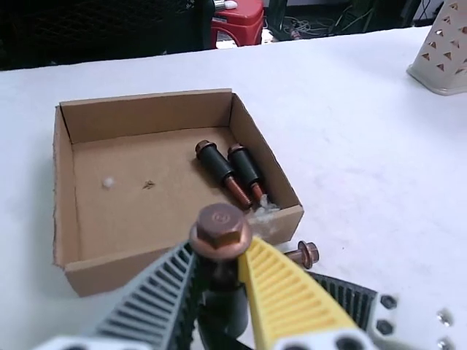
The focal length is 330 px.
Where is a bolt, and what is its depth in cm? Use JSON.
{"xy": [305, 255], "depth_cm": 26.1}
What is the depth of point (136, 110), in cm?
33.5
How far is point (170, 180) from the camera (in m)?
0.325
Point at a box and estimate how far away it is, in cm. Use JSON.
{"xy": [133, 140], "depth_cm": 35.2}
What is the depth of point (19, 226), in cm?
26.6
